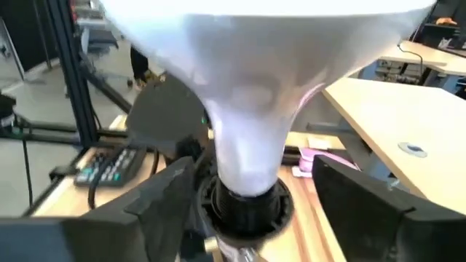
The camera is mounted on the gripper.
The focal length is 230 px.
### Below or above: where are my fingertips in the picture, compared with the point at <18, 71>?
The fingertips appear below the point at <18, 71> in the picture.

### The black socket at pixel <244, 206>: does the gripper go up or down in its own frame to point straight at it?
Go down.

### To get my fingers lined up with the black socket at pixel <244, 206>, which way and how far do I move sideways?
My estimate is 0.3cm to the left.

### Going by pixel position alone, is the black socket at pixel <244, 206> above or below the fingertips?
The black socket at pixel <244, 206> appears below the fingertips in the photo.

